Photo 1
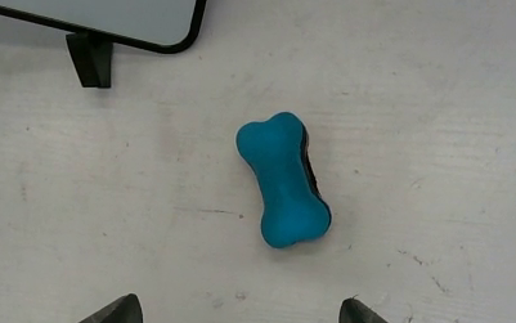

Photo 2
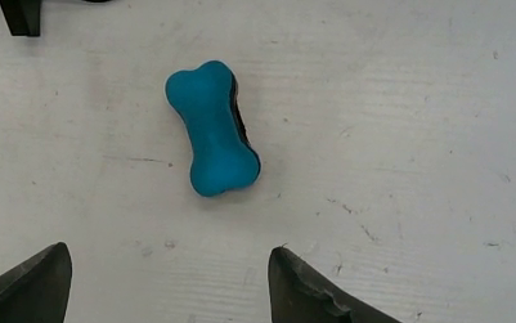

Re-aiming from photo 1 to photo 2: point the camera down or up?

Down.

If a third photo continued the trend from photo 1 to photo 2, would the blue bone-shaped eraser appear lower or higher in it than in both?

Higher.

